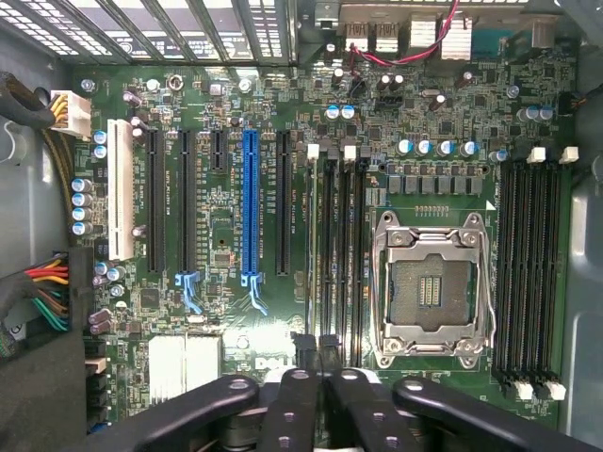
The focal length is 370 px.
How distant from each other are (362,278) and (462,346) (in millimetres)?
78

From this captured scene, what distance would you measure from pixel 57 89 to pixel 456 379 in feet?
1.037

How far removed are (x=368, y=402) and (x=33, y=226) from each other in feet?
0.702

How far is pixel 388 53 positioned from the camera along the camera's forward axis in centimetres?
22.0

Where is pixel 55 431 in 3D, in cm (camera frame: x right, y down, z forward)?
(-13.0, 10.7, 19.5)

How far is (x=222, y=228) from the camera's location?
239 millimetres

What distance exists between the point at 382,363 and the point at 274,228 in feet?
0.373

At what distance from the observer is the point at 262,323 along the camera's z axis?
0.796ft

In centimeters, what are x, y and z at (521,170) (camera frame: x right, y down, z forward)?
(13.9, -3.7, 23.1)

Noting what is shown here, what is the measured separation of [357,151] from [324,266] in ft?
0.249

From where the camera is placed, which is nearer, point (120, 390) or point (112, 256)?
point (112, 256)

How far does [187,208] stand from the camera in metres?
0.234

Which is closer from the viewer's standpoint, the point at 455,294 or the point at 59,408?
the point at 59,408

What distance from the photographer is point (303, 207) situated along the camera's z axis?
0.238m

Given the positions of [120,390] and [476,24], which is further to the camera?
[120,390]

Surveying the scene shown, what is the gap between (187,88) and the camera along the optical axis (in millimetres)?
235

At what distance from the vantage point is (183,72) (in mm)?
234

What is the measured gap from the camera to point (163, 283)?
0.241 metres

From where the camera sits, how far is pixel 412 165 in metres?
0.237

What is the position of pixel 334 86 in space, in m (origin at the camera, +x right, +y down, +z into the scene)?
(0.021, -0.092, 0.235)

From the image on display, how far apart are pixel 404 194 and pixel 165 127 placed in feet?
0.522
